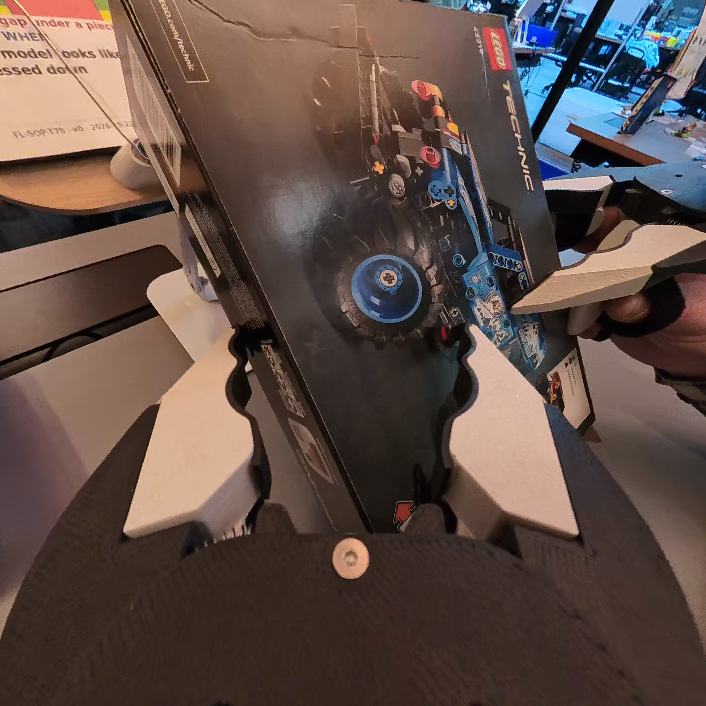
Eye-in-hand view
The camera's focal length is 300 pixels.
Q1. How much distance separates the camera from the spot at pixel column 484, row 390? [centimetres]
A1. 9.0 centimetres

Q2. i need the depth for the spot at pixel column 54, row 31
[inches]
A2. 5.5 inches

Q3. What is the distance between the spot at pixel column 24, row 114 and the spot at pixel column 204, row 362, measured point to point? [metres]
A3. 0.151 metres

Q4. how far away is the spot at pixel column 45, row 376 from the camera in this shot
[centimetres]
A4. 25.4 centimetres

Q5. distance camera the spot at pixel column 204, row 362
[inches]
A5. 4.0 inches

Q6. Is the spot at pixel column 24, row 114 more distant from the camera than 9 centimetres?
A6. Yes

